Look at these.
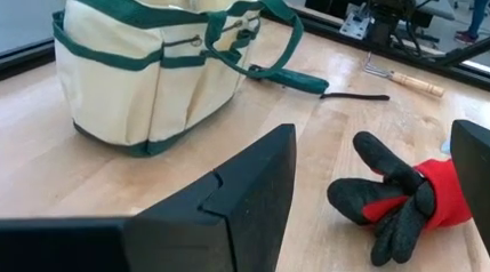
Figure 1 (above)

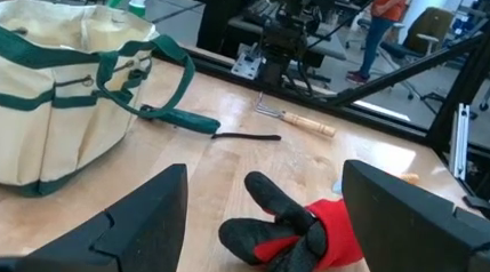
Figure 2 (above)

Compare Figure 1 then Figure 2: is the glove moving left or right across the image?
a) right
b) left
b)
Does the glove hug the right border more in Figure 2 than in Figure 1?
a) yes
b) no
b)
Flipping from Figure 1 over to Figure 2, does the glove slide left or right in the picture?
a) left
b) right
a)
